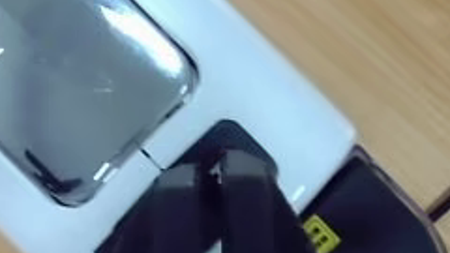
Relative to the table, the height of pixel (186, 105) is 9 in.
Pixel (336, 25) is 0 in above the table.
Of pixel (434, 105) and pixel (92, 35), pixel (434, 105) is lower.
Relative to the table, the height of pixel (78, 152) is 9 in.
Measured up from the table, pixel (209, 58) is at 9 in.
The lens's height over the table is 14 in.
